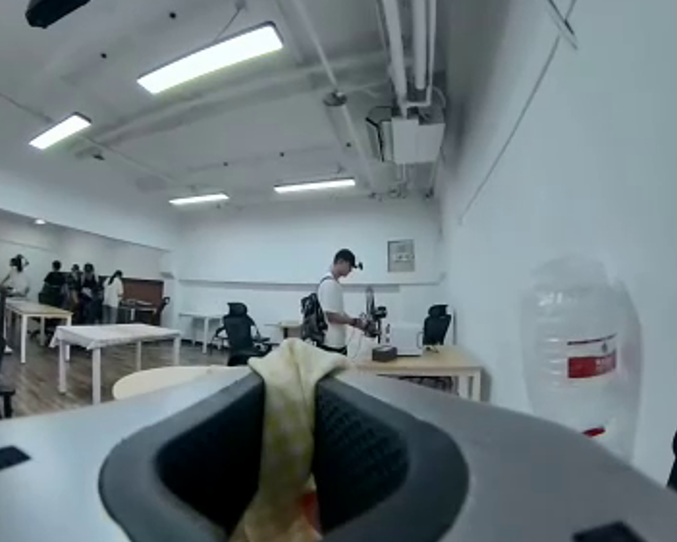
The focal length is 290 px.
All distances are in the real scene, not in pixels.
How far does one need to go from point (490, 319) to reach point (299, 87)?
10.346 feet

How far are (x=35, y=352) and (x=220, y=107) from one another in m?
5.323

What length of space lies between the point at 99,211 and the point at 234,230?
9.885 feet

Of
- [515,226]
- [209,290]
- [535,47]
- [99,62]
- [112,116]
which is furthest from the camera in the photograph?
[209,290]

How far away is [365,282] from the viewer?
586.3cm

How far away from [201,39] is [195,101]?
3.105ft

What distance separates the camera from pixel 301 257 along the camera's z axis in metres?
6.098

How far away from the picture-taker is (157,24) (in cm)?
192.5

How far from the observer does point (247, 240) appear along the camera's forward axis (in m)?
6.282

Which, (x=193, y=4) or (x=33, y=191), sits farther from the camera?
(x=33, y=191)

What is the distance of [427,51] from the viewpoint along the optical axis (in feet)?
5.587

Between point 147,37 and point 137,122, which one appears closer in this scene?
point 147,37

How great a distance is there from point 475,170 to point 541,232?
4.797 feet

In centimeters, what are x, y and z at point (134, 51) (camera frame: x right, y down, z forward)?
(-225.9, -246.1, 217.8)

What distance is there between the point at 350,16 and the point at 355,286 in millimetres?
4617

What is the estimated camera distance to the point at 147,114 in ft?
10.670

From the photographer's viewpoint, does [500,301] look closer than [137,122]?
Yes

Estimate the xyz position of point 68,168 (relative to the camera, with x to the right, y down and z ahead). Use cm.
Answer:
(-503.6, -178.2, 378.4)

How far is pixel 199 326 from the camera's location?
21.180 feet

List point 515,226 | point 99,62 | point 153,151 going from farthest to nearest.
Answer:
point 153,151 > point 99,62 > point 515,226

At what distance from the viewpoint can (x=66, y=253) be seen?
4823mm

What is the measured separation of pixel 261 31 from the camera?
148.0 centimetres

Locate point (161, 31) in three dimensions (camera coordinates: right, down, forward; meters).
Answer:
(-1.789, -2.481, 2.029)
